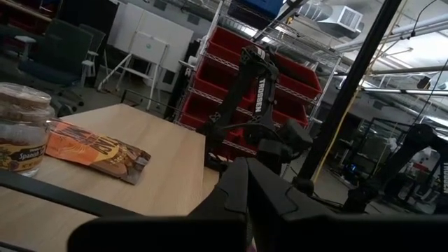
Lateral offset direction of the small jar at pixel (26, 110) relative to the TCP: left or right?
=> left
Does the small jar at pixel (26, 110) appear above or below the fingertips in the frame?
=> above
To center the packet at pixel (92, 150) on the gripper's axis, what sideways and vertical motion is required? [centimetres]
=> 14.8 left / 4.5 down
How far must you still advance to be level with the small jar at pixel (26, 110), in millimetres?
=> 52
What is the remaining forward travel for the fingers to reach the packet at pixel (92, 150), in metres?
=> 0.115
